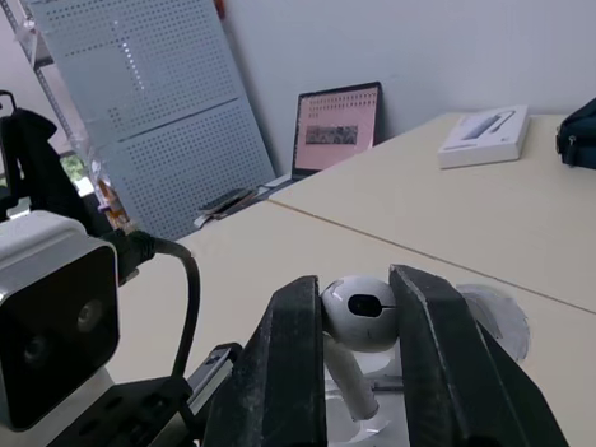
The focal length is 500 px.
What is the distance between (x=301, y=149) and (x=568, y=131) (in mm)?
769

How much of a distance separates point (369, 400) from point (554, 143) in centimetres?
62.7

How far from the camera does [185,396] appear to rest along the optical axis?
15.3cm

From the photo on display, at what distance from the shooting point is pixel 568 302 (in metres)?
0.345

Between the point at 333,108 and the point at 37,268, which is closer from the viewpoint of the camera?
the point at 37,268

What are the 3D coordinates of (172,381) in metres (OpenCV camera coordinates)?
(-0.039, 0.049, 0.155)

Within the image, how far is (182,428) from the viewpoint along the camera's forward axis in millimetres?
148

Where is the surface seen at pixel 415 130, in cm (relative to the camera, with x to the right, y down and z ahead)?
(20.1, -15.8, 84.7)

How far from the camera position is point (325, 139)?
115.1 centimetres

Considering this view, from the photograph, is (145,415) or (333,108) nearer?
(145,415)

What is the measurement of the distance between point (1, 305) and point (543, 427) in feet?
0.347

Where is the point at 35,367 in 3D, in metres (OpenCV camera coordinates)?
(-0.063, 0.035, 0.120)

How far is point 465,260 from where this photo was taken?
43.6 cm

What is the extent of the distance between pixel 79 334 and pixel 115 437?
29mm

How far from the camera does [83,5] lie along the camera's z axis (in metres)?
1.237

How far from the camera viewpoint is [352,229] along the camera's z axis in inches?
22.49

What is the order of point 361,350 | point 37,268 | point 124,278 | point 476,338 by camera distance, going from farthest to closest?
point 124,278 → point 37,268 → point 361,350 → point 476,338

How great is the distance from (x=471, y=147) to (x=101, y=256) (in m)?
0.574

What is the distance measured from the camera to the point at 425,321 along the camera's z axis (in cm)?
7.4

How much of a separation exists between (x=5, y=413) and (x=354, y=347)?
8.3 cm

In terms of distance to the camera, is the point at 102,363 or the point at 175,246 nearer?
the point at 102,363

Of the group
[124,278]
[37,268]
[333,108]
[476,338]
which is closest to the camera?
[476,338]

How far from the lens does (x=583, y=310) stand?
1.098ft
